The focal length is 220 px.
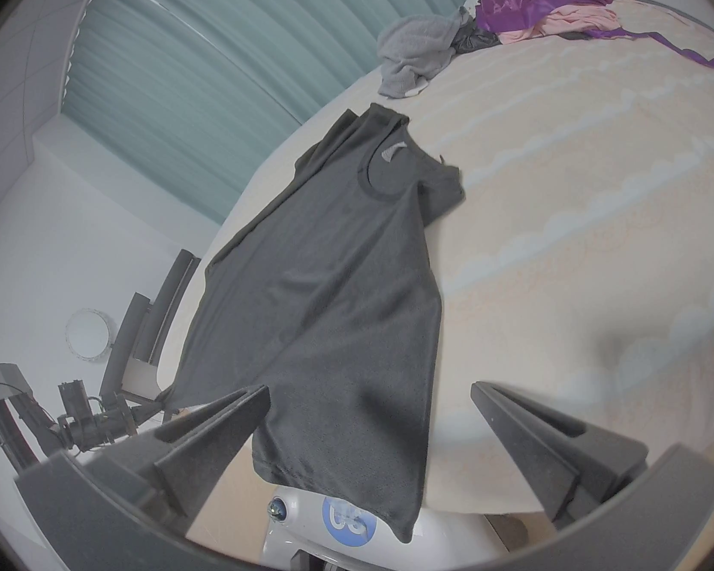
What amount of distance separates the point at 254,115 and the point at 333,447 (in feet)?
6.599

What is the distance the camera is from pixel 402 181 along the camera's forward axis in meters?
0.191

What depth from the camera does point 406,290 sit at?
13.3cm

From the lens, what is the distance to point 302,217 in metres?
0.301

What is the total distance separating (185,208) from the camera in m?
2.045

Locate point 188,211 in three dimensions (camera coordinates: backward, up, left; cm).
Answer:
(-207.6, 82.2, 191.3)

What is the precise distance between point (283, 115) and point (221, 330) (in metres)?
1.723

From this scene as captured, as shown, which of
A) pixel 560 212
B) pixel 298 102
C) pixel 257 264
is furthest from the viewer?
pixel 298 102

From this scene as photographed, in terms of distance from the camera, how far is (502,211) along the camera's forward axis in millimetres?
116

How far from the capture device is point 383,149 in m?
0.247

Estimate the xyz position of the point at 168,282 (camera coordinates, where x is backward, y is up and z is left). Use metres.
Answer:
(-1.820, 0.019, 1.878)

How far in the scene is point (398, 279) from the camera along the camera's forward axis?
0.140 metres

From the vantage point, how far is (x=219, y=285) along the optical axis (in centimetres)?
44.0

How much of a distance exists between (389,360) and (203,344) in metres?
0.384

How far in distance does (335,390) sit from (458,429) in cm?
7.5

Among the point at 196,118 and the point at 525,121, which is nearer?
the point at 525,121

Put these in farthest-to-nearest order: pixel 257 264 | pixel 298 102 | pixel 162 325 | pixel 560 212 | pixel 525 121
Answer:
1. pixel 162 325
2. pixel 298 102
3. pixel 257 264
4. pixel 525 121
5. pixel 560 212

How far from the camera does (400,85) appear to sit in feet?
0.940

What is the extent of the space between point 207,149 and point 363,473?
2392 mm

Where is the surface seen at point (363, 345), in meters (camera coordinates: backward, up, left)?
(-0.133, -0.037, -0.004)

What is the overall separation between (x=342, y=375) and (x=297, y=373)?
44 millimetres

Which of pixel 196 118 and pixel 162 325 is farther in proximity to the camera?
pixel 162 325

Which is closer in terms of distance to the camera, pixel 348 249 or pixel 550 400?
pixel 550 400
